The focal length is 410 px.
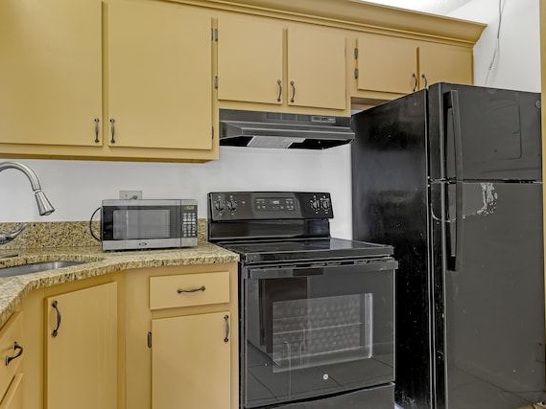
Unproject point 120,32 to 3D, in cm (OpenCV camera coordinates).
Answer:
(-71, -81, 188)

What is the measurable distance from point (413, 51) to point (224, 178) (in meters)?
1.37

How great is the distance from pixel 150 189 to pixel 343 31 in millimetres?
1408

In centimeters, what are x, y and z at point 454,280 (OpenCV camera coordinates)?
(85, 36, 193)

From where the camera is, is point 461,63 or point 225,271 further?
point 461,63

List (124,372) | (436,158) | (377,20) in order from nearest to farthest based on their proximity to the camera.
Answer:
1. (124,372)
2. (436,158)
3. (377,20)

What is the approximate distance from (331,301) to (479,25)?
1.98 metres

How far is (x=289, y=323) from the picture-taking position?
1830mm

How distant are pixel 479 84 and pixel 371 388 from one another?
1.96m

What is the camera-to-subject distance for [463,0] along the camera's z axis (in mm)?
2696

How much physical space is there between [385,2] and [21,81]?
219cm

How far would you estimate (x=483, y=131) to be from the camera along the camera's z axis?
1975 mm

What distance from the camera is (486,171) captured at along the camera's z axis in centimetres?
198

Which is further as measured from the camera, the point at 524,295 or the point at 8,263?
the point at 524,295

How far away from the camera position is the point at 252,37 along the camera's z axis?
2108 mm

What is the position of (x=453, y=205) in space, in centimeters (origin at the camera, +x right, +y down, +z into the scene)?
(85, 0, 193)

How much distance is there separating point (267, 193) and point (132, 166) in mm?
777

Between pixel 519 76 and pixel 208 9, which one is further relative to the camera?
pixel 519 76

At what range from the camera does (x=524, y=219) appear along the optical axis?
2047mm

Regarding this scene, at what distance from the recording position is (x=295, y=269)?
1.83 metres

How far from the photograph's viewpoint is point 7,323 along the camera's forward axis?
1.03 metres

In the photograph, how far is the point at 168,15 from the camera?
1962mm

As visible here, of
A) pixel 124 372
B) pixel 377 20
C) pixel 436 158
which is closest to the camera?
pixel 124 372
